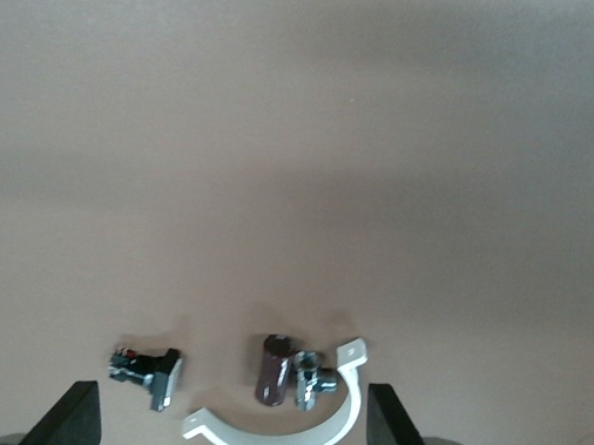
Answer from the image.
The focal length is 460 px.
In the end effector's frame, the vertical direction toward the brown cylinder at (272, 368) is down.
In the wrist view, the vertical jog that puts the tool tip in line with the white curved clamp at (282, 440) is 17.4cm down.
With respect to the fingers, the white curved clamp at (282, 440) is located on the right.
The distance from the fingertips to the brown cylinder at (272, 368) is 23.5cm.
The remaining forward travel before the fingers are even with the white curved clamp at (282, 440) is 28.8cm.
